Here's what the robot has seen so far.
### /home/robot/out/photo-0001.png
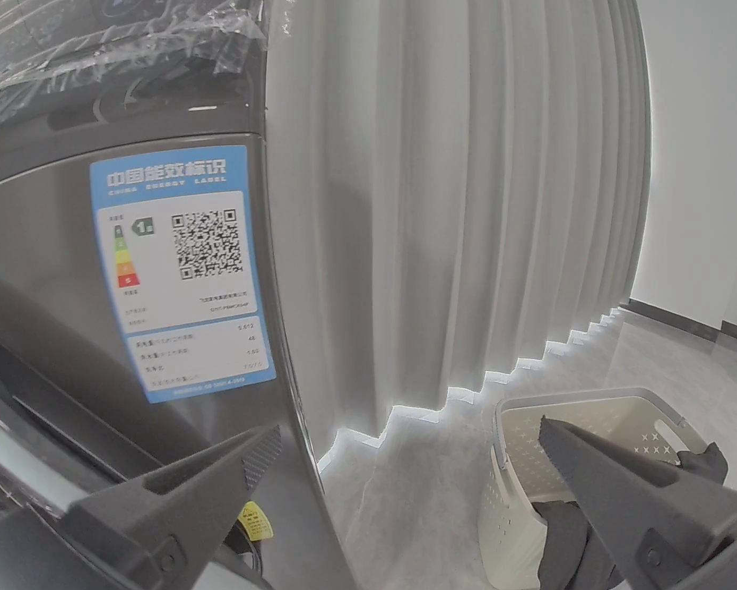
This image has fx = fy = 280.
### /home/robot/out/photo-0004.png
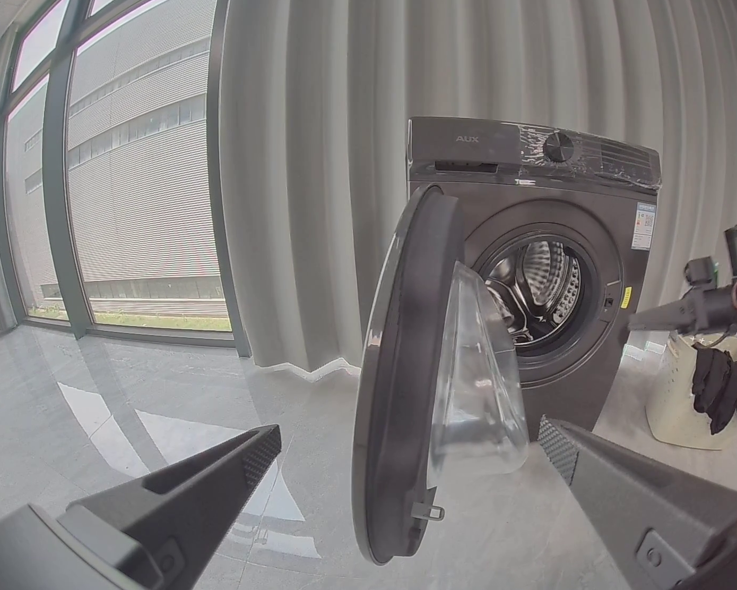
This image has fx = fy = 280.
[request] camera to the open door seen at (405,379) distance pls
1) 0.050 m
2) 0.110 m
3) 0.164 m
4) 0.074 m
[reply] 3) 0.164 m
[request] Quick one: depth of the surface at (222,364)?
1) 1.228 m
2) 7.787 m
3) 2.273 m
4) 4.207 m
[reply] 1) 1.228 m
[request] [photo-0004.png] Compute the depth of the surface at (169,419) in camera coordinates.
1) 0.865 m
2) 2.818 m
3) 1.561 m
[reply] 1) 0.865 m
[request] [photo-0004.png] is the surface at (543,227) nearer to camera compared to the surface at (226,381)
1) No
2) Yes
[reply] 2) Yes
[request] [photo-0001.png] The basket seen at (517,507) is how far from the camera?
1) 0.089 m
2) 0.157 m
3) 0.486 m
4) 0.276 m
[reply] 4) 0.276 m
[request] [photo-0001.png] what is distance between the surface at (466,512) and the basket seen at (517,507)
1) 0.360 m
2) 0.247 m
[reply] 1) 0.360 m
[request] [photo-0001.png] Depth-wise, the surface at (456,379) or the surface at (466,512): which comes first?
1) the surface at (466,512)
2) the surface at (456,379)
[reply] 1) the surface at (466,512)
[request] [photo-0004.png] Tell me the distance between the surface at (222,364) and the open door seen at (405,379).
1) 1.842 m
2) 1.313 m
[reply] 2) 1.313 m
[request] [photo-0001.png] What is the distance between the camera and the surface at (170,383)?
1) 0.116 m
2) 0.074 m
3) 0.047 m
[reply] 1) 0.116 m
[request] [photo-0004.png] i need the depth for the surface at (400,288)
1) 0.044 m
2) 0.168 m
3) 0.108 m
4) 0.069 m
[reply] 2) 0.168 m
